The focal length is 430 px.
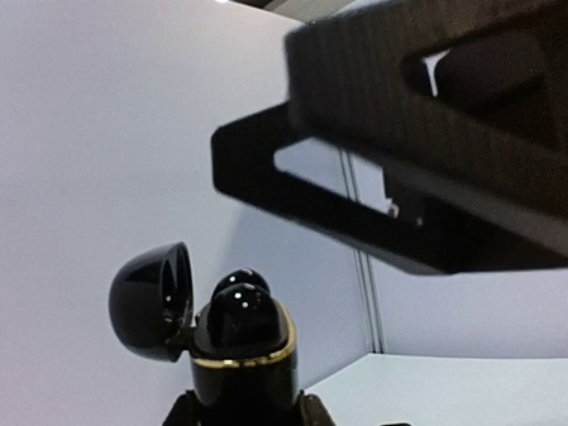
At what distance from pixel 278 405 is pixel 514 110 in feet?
0.262

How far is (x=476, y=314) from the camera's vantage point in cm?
92.6

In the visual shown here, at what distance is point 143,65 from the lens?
77.2cm

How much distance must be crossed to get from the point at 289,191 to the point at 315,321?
0.946 metres

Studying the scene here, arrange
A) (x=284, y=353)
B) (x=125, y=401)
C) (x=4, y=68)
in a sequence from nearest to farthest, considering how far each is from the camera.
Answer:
1. (x=284, y=353)
2. (x=4, y=68)
3. (x=125, y=401)

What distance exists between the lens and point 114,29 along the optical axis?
2.407 feet

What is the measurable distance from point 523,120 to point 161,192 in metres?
0.740

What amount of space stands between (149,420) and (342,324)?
547 millimetres

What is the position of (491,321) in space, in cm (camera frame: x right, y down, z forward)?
(47.8, 25.1, 89.8)

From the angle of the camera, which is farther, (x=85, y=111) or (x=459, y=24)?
(x=85, y=111)

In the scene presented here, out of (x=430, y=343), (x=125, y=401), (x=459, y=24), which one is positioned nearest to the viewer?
(x=459, y=24)

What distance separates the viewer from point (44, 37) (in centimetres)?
63.5

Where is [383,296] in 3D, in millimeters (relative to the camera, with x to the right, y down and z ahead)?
(268, 223, 1124)

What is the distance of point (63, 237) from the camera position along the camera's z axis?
0.632 m

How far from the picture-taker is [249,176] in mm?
93

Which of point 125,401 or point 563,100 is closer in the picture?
point 563,100

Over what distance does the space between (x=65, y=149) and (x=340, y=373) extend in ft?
2.571

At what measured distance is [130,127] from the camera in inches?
29.16

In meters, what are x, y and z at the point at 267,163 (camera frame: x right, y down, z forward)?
(-0.004, -0.011, 0.093)

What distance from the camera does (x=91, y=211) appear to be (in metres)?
0.671

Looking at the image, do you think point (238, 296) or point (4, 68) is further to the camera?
point (4, 68)

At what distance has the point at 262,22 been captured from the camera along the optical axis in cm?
102.1

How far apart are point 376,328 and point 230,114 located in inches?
26.70
